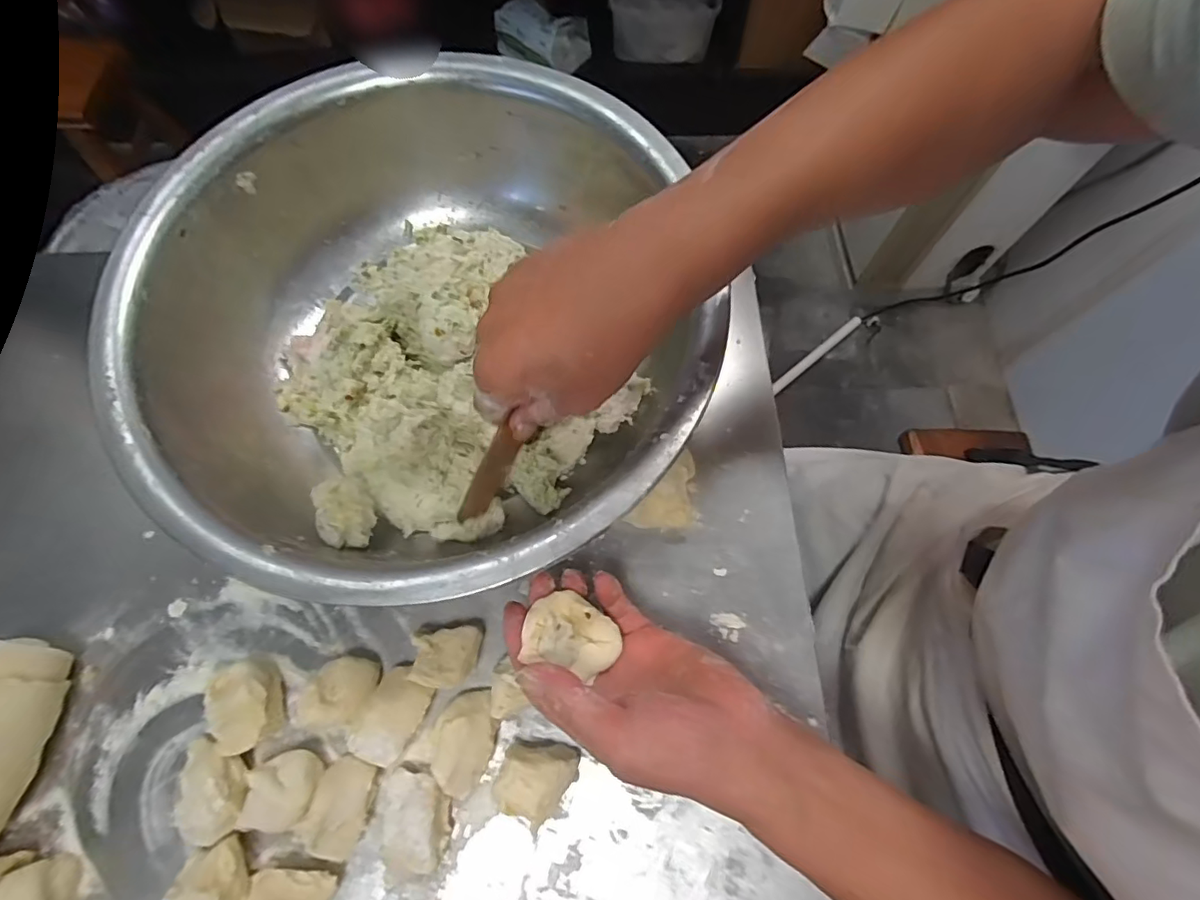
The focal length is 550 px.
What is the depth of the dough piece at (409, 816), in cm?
33.5
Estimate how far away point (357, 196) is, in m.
0.335
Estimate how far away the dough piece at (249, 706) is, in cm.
35.4
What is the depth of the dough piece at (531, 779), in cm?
34.2
